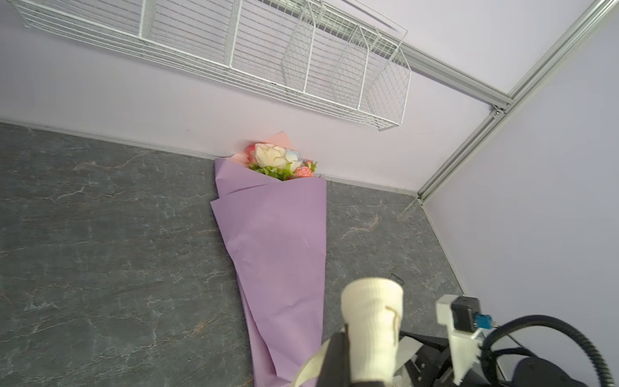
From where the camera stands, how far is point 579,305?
617mm

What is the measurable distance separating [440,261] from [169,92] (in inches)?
31.66

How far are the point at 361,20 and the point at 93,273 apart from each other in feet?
2.021

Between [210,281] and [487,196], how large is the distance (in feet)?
2.579

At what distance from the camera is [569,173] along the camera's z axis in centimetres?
65.2

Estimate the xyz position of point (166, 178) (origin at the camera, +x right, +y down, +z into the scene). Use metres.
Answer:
(-0.293, -0.031, 0.648)

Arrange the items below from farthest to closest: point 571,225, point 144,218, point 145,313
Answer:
point 571,225 > point 144,218 > point 145,313

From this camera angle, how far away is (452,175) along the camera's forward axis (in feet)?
3.123

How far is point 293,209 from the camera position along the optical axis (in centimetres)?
66.8

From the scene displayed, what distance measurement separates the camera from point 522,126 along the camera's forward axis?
0.761 meters

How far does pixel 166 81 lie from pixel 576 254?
0.979 metres

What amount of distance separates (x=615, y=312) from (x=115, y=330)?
941mm

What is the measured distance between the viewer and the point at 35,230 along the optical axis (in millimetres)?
503

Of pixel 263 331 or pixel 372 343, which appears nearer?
pixel 372 343

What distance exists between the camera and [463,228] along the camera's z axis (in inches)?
35.31

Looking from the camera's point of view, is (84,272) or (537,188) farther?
(537,188)

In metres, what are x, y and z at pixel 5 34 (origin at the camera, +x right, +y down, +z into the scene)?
(-0.477, -0.237, 0.517)

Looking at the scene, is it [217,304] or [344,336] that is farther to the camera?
[217,304]

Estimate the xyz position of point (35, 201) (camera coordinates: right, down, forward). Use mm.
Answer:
(-437, 10, 528)

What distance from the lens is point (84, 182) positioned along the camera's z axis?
57.7 cm

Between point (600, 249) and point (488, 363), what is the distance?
522 mm

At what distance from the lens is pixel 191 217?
24.15 inches

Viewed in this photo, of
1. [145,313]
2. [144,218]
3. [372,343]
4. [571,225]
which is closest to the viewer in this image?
[372,343]
